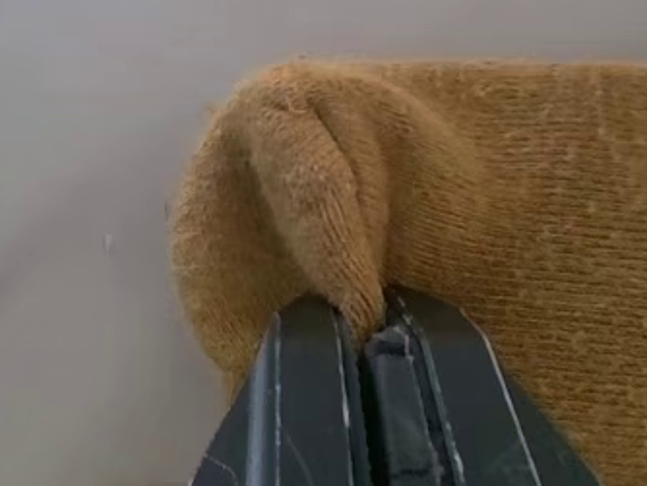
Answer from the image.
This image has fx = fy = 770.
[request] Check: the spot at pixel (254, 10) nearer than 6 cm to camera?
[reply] no
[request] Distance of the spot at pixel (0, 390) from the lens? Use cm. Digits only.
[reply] 12.2
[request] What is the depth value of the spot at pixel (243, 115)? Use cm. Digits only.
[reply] 9.5
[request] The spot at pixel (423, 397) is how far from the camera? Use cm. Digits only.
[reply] 7.1
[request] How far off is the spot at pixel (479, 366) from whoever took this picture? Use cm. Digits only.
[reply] 7.3
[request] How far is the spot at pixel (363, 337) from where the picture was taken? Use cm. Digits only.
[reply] 8.4
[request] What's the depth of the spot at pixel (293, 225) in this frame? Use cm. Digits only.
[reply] 8.9
